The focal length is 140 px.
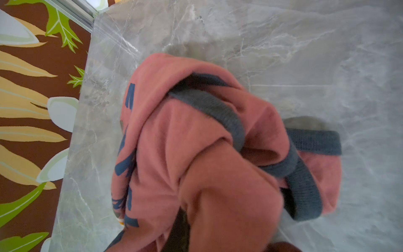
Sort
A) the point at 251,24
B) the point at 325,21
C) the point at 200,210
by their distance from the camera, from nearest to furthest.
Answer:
1. the point at 200,210
2. the point at 325,21
3. the point at 251,24

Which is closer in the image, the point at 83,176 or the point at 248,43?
the point at 248,43

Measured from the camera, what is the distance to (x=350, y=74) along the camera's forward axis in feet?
0.378

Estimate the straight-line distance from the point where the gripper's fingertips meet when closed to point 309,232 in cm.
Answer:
9.1

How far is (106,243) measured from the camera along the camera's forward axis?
185 millimetres

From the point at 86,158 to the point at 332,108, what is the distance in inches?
12.72

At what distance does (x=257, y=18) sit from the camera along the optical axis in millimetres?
154

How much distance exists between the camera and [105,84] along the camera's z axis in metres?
0.243

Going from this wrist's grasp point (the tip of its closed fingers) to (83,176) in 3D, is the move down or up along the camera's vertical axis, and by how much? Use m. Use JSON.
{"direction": "down", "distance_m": 0.026}

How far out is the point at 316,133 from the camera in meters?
0.110

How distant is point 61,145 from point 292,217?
0.413 meters

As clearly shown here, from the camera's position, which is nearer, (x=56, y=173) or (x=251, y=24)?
(x=251, y=24)

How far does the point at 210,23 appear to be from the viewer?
177mm

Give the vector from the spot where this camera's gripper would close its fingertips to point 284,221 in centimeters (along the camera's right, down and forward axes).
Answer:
(7.0, 2.4, 2.2)

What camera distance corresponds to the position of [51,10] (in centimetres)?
28.2

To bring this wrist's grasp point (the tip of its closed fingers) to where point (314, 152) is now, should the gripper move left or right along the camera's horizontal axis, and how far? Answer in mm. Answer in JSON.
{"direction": "right", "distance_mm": 87}

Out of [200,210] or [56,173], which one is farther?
[56,173]

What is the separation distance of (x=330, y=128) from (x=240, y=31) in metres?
0.127

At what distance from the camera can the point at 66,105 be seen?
12.01 inches

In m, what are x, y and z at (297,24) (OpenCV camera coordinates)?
(0.094, -0.091, 0.137)

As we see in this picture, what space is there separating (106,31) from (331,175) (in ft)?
1.236

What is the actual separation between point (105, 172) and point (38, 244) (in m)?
0.232

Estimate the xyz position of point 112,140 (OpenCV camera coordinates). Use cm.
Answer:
(-13.4, 2.2, 21.3)

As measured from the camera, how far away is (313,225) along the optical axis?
109 mm

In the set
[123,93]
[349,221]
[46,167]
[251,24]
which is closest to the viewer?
[349,221]

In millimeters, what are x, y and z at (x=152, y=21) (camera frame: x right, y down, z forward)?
(-76, -150, 221)

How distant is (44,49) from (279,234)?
459mm
